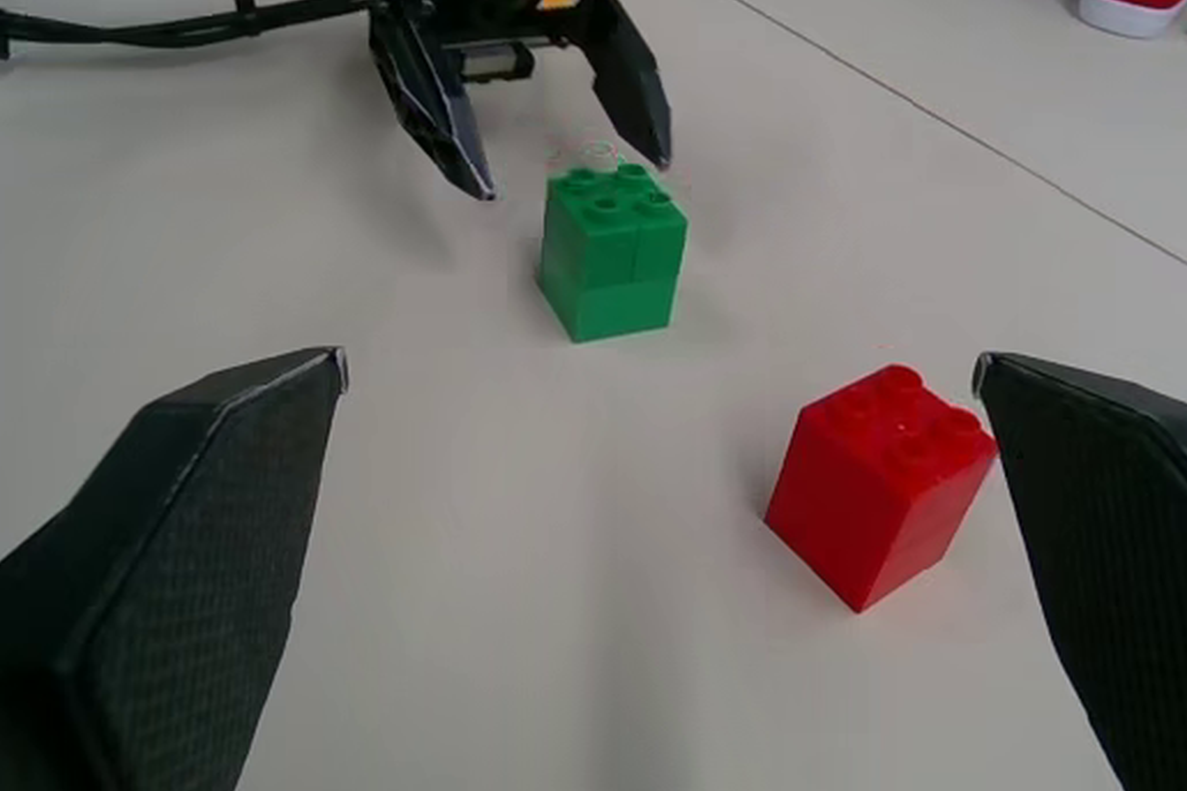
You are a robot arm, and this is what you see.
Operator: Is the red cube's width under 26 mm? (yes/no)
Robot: No.
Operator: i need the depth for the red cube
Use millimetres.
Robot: 179
